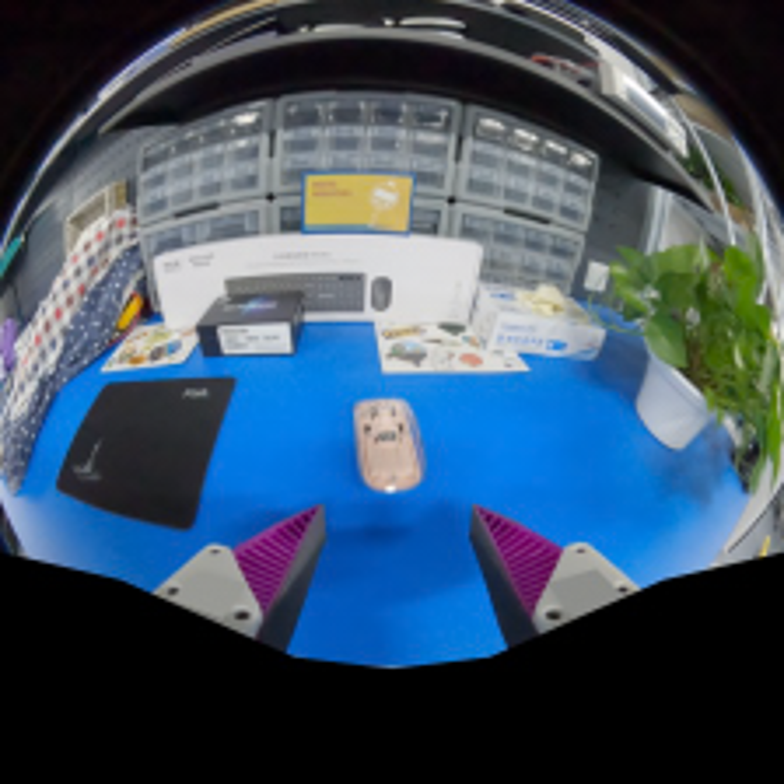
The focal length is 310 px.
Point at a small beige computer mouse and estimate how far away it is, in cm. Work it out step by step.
Pixel: (390, 442)
Edges: (358, 446), (421, 446)
Size in the image = 421 - 358 = 63 px
Real size: about 5.7 cm
Depth = focal length * real size / size in the image = 310 * 5.7 / 63 = 28.0 cm
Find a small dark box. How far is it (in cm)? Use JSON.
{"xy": [253, 330], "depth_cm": 36.6}
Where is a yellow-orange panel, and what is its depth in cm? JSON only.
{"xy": [355, 204], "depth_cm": 35.8}
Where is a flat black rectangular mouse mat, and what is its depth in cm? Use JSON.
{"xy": [148, 446], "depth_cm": 24.8}
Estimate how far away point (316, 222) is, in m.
0.37
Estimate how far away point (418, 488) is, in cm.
25.6
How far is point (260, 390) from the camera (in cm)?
34.0
